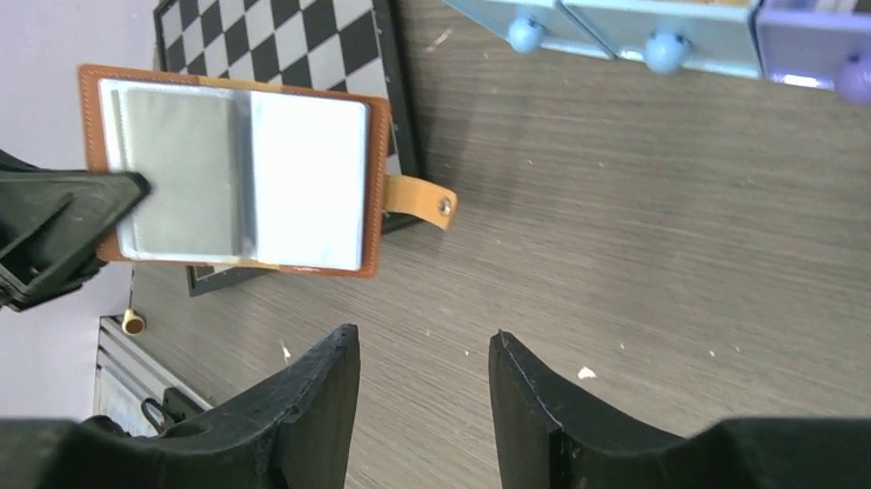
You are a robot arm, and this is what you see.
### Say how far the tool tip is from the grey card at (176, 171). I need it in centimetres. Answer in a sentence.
The fingertips are 19.5 cm from the grey card at (176, 171).

